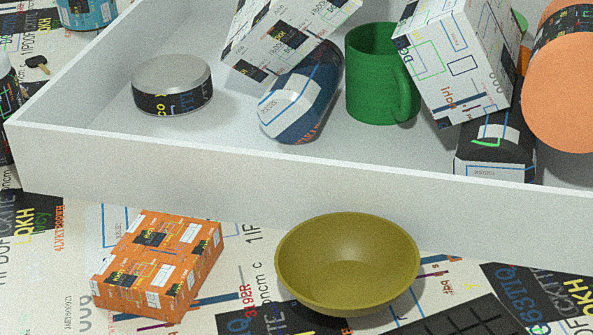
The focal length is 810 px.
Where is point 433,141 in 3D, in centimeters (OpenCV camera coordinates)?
(13.3, -2.5, 79.1)

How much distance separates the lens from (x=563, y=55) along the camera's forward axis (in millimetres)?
619

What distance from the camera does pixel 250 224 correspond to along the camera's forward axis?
704 mm

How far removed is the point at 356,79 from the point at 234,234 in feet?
0.693

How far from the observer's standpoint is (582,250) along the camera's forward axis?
620mm

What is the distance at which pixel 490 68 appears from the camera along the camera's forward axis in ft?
2.208

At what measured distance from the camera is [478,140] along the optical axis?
674 millimetres

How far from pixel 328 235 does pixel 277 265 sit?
0.064m

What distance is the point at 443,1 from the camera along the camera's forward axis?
694mm

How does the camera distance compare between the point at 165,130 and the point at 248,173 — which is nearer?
the point at 248,173

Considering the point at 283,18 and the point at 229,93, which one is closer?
the point at 283,18

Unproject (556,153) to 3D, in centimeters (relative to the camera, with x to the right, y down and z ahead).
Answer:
(24.4, -1.3, 76.3)

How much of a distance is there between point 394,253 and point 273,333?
116 millimetres

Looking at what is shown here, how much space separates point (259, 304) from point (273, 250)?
0.209 ft

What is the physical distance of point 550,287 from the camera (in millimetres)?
625

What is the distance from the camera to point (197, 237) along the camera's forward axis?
2.134 feet

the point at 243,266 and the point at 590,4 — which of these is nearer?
the point at 243,266
